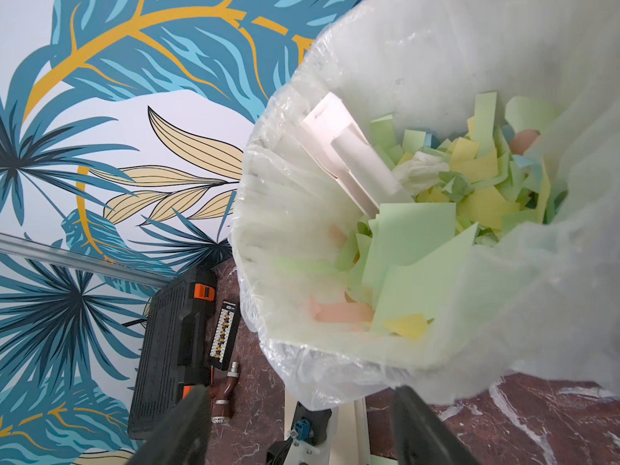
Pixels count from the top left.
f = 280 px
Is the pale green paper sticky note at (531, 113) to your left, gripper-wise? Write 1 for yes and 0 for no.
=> 0
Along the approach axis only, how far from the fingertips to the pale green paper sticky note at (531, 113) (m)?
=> The pale green paper sticky note at (531, 113): 0.093 metres.
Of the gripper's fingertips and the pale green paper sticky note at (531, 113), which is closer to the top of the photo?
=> The pale green paper sticky note at (531, 113) is nearer the top of the photo than the gripper's fingertips.
